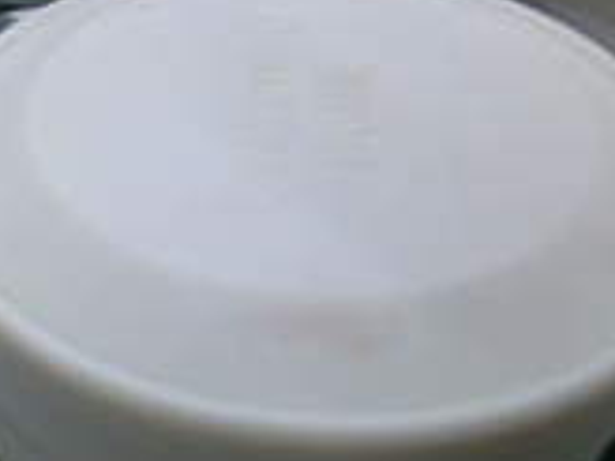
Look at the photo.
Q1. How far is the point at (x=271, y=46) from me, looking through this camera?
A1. 2.8 in

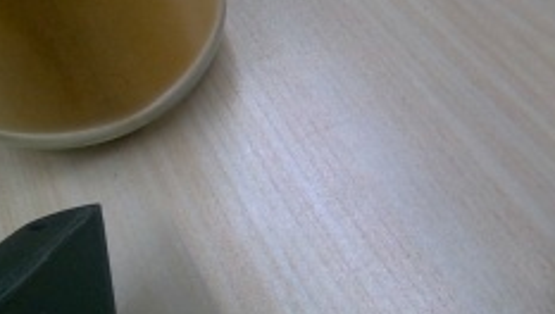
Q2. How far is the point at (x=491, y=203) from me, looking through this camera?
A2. 5.3 in

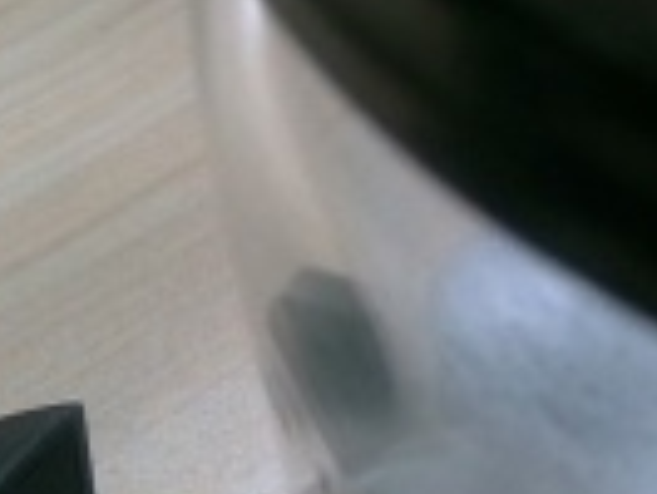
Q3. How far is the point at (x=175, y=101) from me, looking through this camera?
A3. 6.2 in

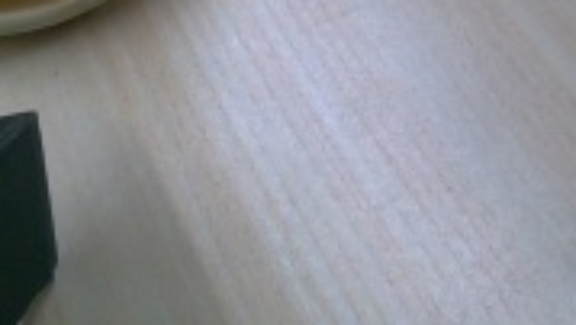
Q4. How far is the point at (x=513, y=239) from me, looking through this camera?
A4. 5.0 in

